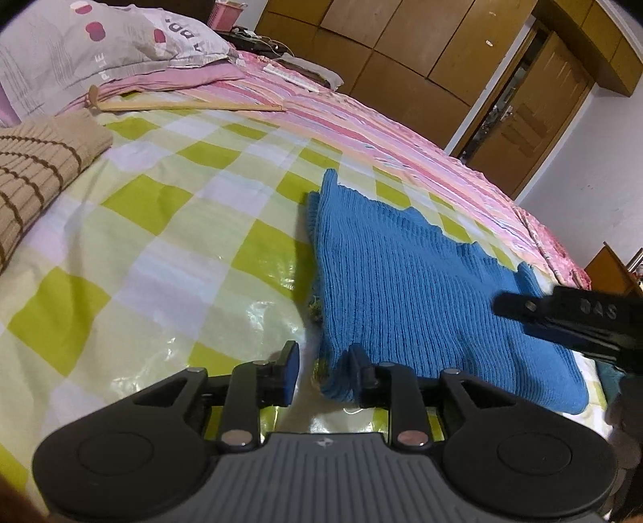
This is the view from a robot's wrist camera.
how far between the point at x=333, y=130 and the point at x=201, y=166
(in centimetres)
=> My estimate is 40.1 cm.
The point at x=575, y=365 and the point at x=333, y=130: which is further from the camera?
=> The point at x=333, y=130.
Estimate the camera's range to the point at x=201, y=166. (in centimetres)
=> Looks like 24.9 cm.
